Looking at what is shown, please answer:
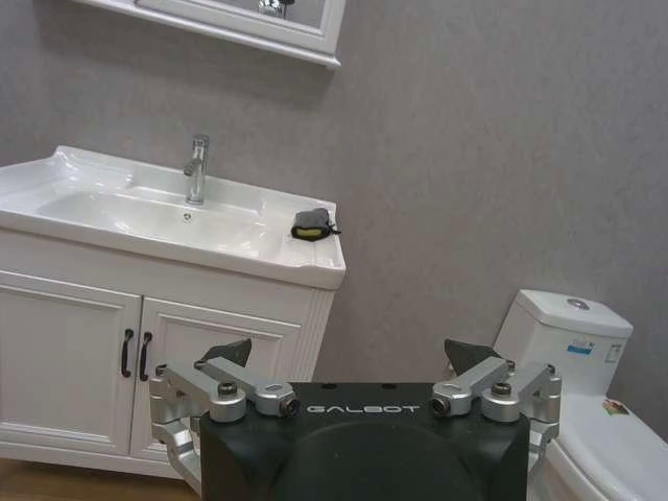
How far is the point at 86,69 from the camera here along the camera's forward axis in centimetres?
107.4

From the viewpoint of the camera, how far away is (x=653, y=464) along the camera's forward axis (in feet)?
3.41

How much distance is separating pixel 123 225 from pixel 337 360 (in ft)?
2.68

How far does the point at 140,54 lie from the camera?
1.07m

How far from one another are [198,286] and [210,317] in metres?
0.07

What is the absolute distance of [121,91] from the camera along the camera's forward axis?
109.8 cm

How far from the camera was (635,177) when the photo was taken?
4.103 ft

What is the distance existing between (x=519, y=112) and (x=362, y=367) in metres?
0.96

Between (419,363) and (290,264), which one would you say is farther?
(419,363)

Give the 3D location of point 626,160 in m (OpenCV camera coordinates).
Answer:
(0.917, -0.287, 1.232)

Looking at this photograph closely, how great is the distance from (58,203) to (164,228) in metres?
0.25

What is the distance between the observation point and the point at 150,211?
1084 mm

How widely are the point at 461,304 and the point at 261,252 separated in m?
0.73

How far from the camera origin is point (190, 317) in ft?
2.74

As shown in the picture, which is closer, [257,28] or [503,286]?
[257,28]

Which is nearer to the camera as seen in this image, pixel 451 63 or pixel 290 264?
pixel 290 264

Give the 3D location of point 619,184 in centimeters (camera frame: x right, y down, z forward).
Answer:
(91.1, -21.7, 125.6)

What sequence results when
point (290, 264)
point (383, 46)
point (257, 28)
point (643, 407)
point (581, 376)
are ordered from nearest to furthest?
1. point (290, 264)
2. point (257, 28)
3. point (383, 46)
4. point (581, 376)
5. point (643, 407)

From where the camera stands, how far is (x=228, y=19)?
0.95m

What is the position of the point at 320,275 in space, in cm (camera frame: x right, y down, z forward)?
(-1.4, 4.3, 81.1)

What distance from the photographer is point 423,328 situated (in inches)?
55.12

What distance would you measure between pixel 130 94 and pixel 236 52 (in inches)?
12.24

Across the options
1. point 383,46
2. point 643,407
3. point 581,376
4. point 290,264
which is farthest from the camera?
point 643,407
